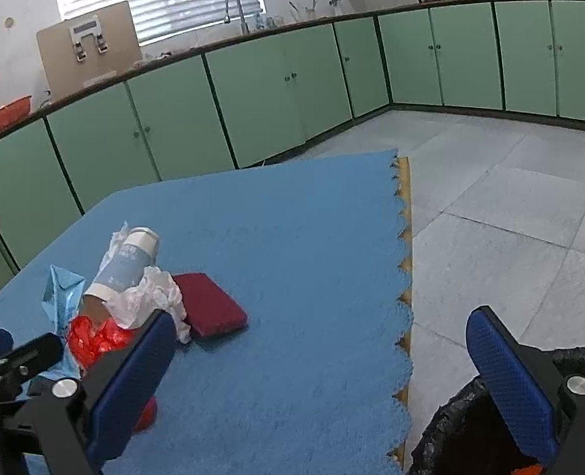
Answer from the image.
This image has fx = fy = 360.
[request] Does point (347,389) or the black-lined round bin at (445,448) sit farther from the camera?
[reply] The black-lined round bin at (445,448)
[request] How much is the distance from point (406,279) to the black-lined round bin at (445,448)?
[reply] 22.5 cm
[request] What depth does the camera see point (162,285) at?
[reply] 23.8 cm
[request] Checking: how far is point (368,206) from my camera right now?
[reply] 34.0 cm
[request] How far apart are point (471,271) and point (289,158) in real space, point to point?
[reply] 141.5 cm
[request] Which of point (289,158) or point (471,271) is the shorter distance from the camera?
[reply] Point (471,271)
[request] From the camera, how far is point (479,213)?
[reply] 112.7 cm
